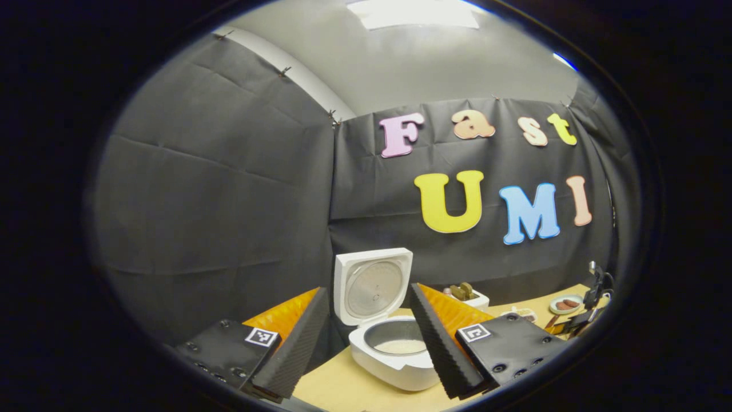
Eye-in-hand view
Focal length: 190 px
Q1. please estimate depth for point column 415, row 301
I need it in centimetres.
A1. About 12.5 centimetres from the camera.

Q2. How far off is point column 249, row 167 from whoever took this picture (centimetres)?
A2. Approximately 58.9 centimetres.

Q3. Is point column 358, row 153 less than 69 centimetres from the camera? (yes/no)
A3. no

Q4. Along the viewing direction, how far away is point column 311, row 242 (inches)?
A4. The camera is 36.0 inches from point column 311, row 242.

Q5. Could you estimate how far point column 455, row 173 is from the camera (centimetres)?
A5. It's about 84.3 centimetres away.

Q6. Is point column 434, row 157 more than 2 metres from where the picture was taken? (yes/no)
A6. no

